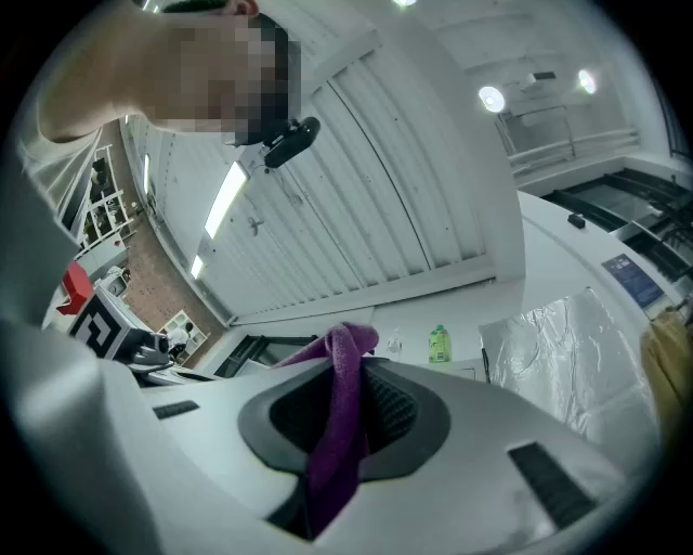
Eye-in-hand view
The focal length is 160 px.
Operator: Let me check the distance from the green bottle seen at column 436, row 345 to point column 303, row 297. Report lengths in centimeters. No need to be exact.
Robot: Approximately 195 centimeters.
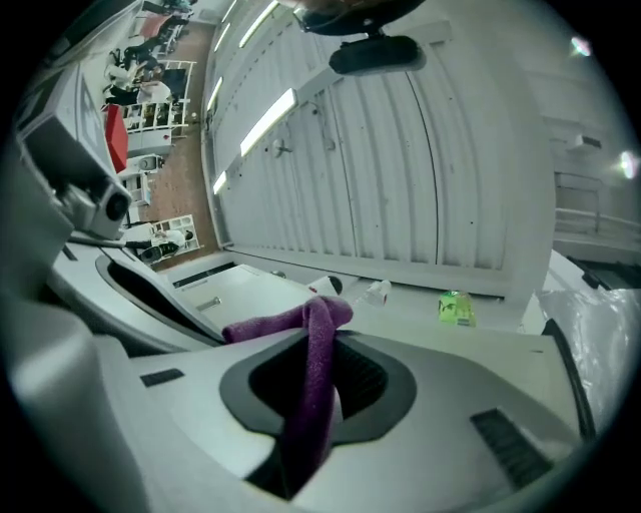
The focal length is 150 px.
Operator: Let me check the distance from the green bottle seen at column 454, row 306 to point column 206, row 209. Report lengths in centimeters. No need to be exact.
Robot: Approximately 503 centimeters.
